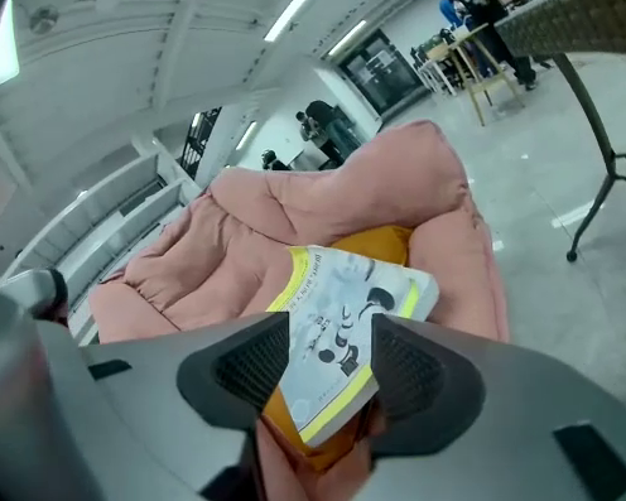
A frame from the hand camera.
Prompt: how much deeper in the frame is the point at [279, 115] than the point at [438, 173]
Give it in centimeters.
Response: 396.0

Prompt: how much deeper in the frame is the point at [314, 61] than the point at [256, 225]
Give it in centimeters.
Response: 276.0

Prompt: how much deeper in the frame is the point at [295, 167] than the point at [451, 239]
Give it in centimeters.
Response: 477.8

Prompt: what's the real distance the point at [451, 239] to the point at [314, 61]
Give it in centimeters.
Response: 552.5

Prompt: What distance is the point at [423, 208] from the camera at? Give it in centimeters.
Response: 25.1

